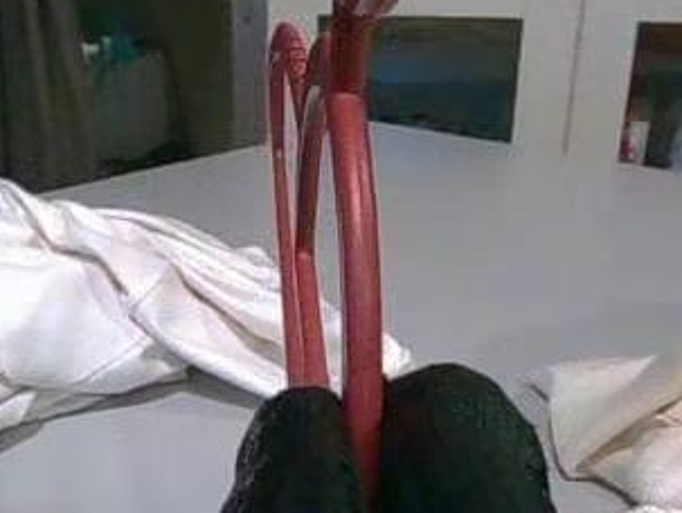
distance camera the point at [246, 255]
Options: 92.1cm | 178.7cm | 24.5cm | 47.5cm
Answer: 47.5cm
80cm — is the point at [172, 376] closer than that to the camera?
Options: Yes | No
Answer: Yes
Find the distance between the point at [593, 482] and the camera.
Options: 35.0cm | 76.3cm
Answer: 35.0cm
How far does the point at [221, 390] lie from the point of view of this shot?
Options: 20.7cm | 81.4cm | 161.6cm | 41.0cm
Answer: 41.0cm
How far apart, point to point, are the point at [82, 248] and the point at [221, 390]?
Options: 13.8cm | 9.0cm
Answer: 9.0cm
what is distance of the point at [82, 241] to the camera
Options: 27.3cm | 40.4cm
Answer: 40.4cm
